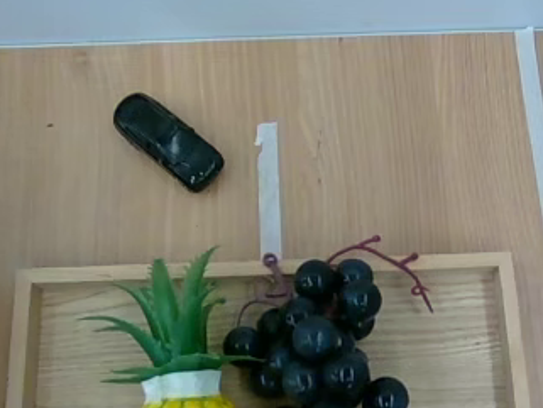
1. Does the small black toy car have a width below 13 millimetres? Return a boolean.
false
2. In this wrist photo, which way must the wooden tray at [467, 383] be shifted sideways to sit at the horizontal centre?
left
3. Direction in the image for moving the wooden tray at [467, 383] to the small black toy car? Answer up or down.
up
4. Given that the small black toy car won't move, must the wooden tray at [467, 383] go left or right to reach it?
left
